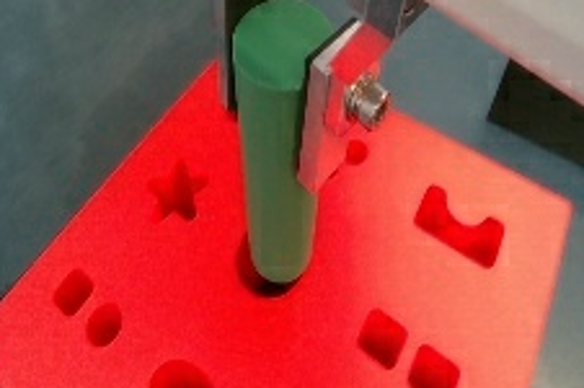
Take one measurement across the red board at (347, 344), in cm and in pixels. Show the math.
Actual span ≈ 24.9 cm
Edges: (29, 270), (527, 387)
Apparent span = √((527 − 29)² + (387 − 270)²) = 512 px
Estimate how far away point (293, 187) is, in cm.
14.7
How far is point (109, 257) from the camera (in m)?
0.222
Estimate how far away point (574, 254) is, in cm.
25.8
